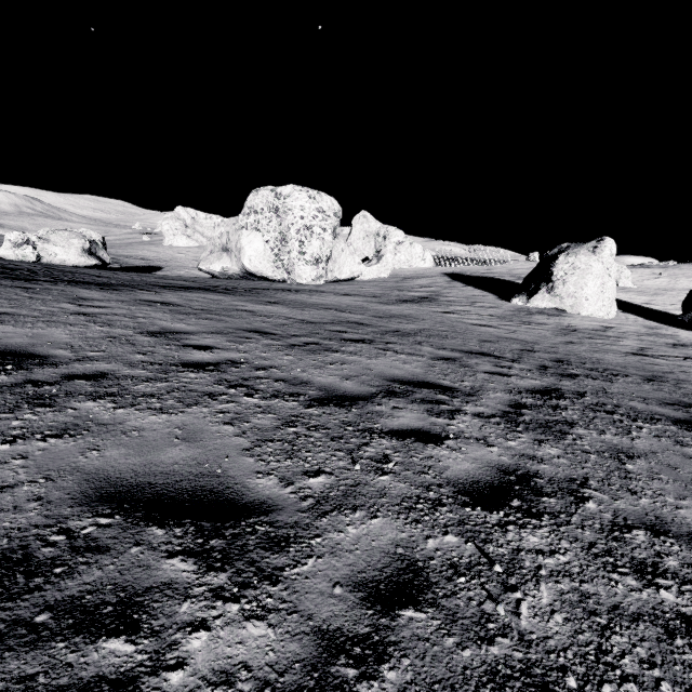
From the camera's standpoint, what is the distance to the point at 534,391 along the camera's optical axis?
620 centimetres

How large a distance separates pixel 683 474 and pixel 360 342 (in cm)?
584

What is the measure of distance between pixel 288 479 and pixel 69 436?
1.86 metres

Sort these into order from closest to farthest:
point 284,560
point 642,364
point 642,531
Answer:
point 284,560
point 642,531
point 642,364

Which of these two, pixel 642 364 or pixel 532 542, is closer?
pixel 532 542

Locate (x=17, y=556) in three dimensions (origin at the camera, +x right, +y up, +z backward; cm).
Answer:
(-167, -107, -176)

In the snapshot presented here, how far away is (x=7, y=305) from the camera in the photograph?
7.07 metres

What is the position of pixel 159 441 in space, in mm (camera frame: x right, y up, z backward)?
(-1595, -818, -2959)

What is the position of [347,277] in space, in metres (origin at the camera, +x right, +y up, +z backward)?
(0.15, 6.36, -32.03)

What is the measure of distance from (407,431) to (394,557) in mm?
1825

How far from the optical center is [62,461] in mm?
2537

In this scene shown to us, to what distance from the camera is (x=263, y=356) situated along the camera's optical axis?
5.98 meters

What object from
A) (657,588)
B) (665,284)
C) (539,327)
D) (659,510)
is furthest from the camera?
(665,284)

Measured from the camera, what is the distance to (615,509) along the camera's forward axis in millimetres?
2916

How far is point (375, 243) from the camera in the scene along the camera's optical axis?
1806 inches

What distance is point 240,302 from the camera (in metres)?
12.4

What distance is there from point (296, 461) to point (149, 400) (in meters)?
1.88

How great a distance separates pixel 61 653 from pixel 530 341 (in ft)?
44.7

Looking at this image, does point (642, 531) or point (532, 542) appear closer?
point (532, 542)

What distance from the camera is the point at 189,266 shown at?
159ft

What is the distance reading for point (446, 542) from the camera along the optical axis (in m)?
2.27

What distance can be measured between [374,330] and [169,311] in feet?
18.3

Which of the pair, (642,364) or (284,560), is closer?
(284,560)
